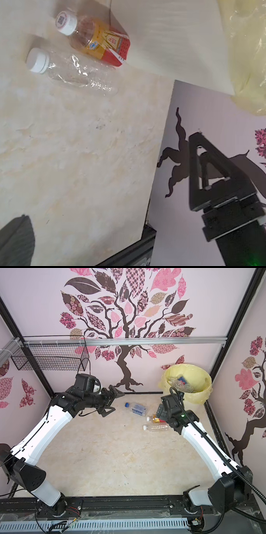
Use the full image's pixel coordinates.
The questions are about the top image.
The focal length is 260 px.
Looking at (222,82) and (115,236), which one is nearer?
(222,82)

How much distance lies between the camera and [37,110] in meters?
0.42

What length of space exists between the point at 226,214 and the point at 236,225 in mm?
13

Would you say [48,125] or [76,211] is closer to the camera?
[48,125]

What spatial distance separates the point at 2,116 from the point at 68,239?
11.08 inches

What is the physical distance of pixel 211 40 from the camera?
0.35 m

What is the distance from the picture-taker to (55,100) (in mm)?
441

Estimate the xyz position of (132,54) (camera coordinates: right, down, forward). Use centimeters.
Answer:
(0.1, -14.5, 49.0)

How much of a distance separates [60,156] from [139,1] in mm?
289

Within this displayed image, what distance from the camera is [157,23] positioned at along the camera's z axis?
40.6cm

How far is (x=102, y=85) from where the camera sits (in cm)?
51.0

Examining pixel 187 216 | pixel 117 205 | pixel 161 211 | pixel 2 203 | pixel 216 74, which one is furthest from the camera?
pixel 161 211

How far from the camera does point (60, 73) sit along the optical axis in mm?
426

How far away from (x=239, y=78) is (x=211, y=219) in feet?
0.62

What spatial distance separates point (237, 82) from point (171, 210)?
0.53 m

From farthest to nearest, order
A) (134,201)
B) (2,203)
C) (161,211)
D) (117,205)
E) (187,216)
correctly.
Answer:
(161,211) → (187,216) → (134,201) → (117,205) → (2,203)

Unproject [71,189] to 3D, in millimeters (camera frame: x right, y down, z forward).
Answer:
(-112, 92, 525)

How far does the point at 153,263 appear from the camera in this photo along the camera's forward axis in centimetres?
85.9

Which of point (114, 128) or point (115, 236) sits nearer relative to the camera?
point (114, 128)

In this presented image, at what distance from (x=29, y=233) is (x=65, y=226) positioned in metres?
0.46

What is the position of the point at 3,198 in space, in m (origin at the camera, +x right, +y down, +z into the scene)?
(-0.186, 0.083, 0.421)

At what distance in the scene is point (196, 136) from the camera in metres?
0.31

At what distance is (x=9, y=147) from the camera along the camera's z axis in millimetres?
404
